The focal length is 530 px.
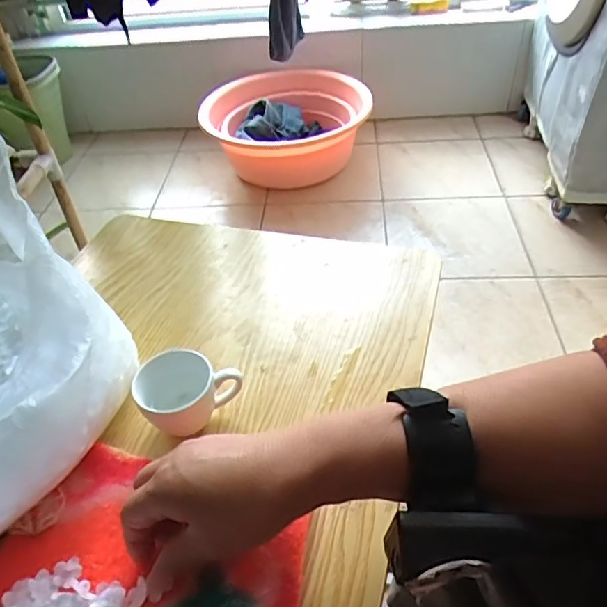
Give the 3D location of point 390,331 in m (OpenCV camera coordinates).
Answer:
(0.079, 0.026, 0.477)

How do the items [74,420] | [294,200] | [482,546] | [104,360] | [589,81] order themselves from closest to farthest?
[482,546], [74,420], [104,360], [589,81], [294,200]

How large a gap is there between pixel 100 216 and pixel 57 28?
2.044 feet

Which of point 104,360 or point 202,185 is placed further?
point 202,185

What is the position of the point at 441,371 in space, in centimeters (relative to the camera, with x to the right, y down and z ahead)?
(25.9, 12.7, 98.5)

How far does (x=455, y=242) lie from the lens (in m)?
1.23

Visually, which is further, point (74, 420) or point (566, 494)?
point (74, 420)

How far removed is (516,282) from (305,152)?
0.56m

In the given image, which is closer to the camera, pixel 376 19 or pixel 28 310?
pixel 28 310

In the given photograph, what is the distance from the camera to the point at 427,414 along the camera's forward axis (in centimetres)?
29.1

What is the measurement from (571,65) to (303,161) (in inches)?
24.54

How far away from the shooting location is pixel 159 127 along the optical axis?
167.3cm

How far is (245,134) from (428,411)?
1176mm

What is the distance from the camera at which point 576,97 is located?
1.11 metres

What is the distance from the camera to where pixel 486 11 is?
60.24 inches

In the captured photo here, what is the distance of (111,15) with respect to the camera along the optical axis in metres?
1.25

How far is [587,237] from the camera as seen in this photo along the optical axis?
3.991 ft

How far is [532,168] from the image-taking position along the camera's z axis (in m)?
1.37

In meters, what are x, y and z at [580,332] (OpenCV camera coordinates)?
(0.535, 0.056, 1.014)

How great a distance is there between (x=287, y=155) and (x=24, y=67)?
0.83 metres

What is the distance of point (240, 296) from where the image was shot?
20.76 inches

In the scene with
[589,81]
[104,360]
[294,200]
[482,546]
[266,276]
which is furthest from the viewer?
[294,200]

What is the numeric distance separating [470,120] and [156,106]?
95.6cm
